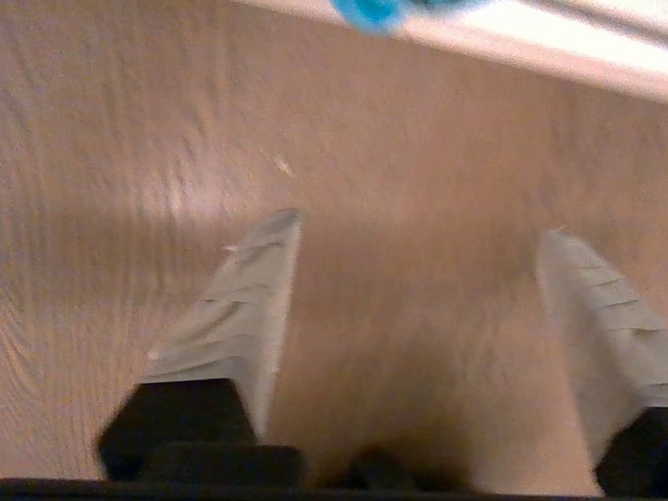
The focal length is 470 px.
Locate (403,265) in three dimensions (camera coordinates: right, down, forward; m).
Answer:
(0.072, 0.015, 0.468)

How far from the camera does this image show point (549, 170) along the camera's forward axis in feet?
1.467

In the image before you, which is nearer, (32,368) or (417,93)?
(417,93)

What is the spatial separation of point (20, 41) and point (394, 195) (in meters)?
0.276

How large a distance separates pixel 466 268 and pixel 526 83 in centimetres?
20.3

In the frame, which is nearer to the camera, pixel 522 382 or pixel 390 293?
pixel 390 293

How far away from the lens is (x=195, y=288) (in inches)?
15.95

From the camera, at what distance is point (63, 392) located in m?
0.443

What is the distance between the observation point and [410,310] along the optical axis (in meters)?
0.513

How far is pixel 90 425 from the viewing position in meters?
0.476

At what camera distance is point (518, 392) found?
0.620 metres

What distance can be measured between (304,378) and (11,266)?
11.70 inches

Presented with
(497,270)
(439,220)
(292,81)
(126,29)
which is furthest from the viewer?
(497,270)

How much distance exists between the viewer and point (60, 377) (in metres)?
0.430

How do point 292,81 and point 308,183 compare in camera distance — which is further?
point 308,183

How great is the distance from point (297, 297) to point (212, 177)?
0.493 ft

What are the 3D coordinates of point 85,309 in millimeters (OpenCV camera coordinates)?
(-200, 48, 395)

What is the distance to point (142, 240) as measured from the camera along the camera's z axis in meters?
0.370

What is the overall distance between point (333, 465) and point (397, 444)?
94mm

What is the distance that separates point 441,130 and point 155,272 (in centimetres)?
26.4

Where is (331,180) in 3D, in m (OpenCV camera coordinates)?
(-0.001, -0.058, 0.385)

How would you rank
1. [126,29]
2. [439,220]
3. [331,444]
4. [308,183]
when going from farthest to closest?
1. [331,444]
2. [439,220]
3. [308,183]
4. [126,29]

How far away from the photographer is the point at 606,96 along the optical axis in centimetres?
41.2
